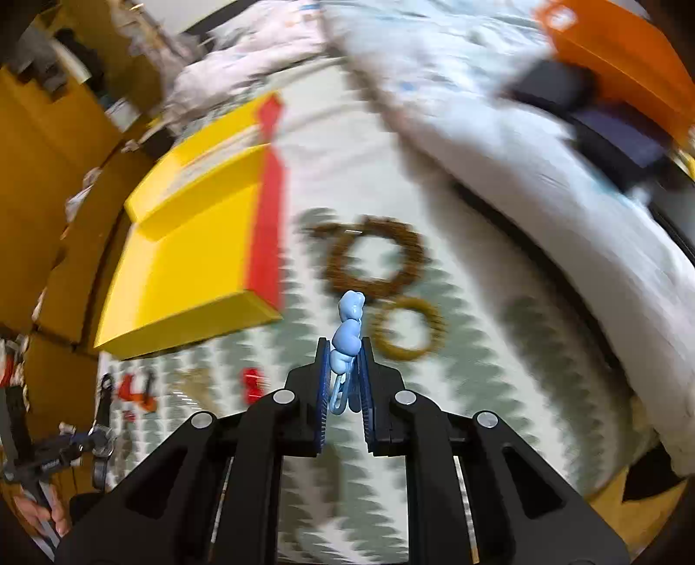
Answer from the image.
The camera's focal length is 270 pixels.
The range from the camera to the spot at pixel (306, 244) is 0.282 m.
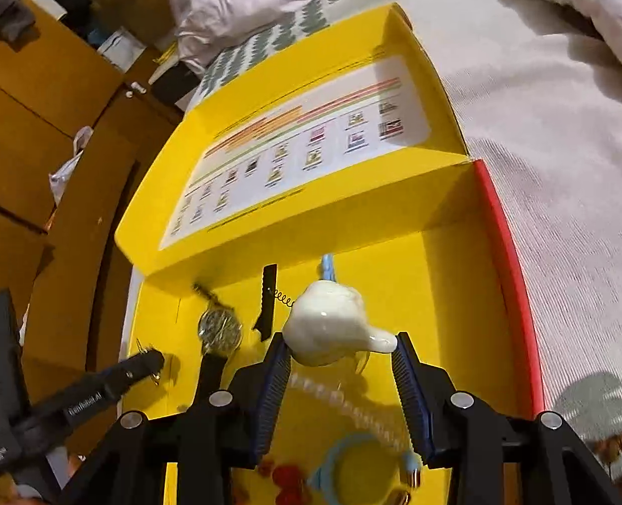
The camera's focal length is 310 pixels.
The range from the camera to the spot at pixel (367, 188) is 0.177 m.
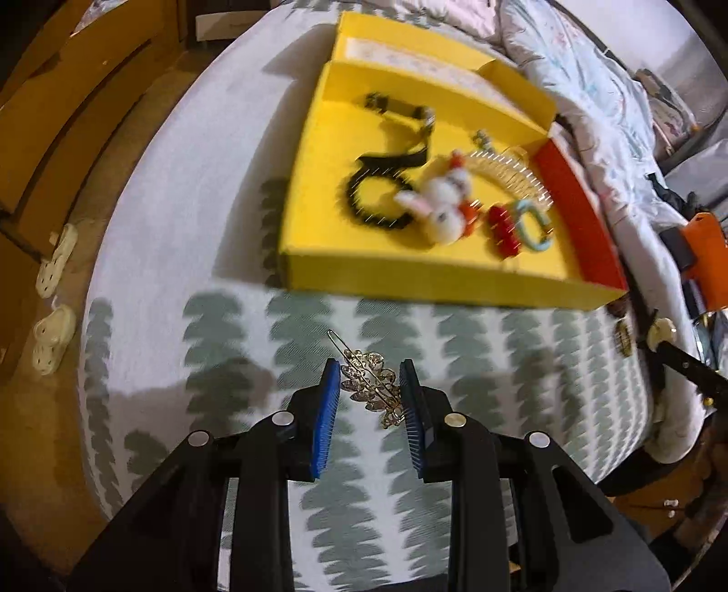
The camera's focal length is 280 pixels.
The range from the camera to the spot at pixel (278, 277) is 0.187 m.
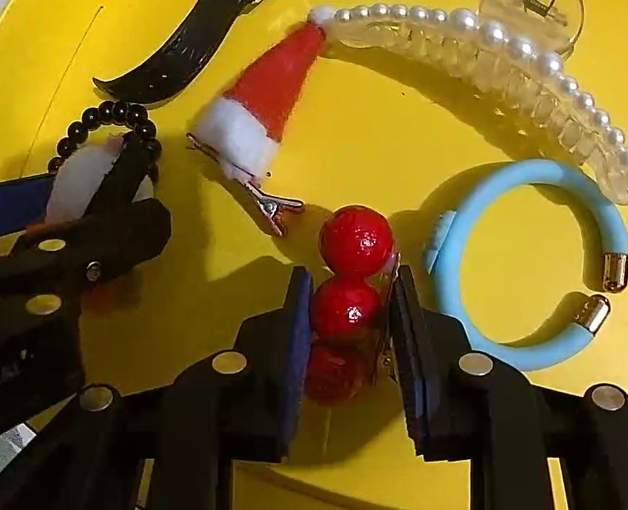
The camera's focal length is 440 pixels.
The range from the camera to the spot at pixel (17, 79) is 0.169 m.
